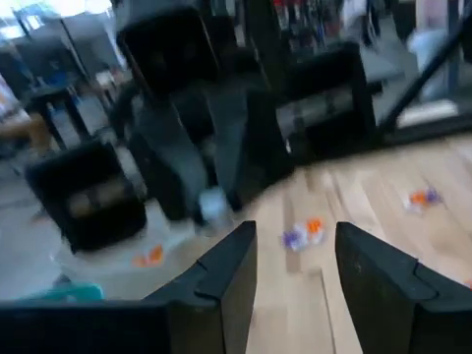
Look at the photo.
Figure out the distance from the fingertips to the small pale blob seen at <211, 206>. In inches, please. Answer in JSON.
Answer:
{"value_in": 1.2}
